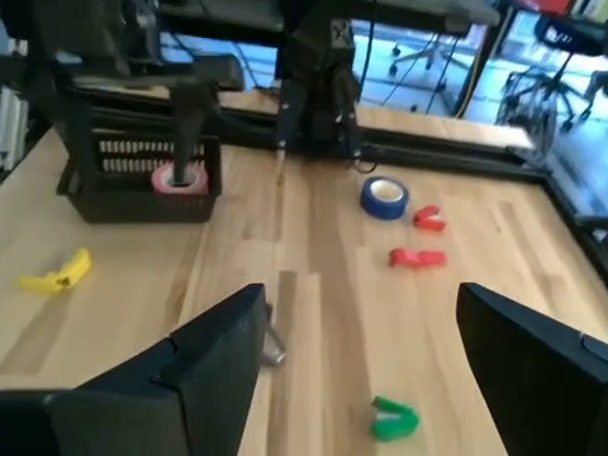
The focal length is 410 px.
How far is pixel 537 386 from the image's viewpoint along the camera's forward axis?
70mm

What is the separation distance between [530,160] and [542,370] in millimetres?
690

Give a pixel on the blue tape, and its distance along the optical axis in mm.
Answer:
(384, 195), 541 mm

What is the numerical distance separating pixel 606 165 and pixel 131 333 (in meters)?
3.13

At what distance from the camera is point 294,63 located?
0.55 metres

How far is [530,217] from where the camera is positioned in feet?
1.89

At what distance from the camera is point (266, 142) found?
1.965 ft

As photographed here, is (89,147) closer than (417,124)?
Yes

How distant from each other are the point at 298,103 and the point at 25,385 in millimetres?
448

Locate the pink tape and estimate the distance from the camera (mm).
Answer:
(179, 180), 349 mm

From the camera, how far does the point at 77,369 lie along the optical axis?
1.127ft

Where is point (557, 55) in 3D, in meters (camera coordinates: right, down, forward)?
(1.927, -1.313, 2.972)

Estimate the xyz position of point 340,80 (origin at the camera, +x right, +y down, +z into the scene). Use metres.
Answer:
(0.048, -0.194, 0.537)

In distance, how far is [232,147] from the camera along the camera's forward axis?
23.46 inches

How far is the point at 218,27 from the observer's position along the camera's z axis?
2.701 feet

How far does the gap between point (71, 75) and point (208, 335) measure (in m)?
0.32

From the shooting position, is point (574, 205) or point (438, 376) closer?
point (438, 376)

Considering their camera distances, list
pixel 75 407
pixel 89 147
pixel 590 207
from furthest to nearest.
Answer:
1. pixel 590 207
2. pixel 89 147
3. pixel 75 407

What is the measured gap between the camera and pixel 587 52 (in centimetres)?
261.4

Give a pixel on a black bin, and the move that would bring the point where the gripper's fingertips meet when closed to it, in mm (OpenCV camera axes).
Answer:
(146, 179), offset (-208, -78, 404)
